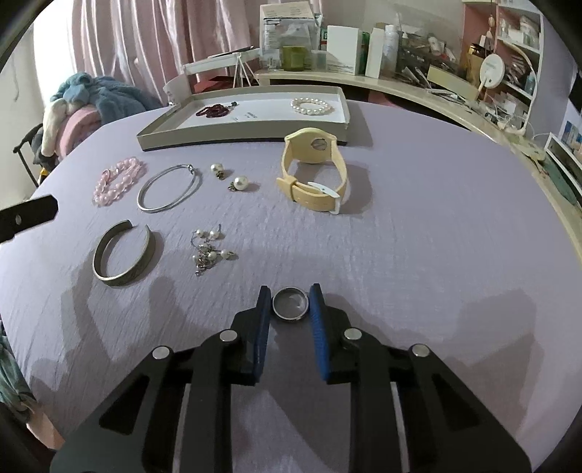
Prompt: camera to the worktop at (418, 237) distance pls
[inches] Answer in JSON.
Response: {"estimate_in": 6.1}

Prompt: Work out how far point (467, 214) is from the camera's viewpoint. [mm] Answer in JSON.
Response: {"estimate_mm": 169}

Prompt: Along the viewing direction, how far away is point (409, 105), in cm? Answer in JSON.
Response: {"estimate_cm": 53.8}

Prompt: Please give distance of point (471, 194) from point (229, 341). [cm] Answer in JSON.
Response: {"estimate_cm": 26.6}

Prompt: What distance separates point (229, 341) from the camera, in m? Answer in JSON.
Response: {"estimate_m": 0.073}

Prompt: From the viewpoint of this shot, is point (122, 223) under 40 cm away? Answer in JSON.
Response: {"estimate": true}

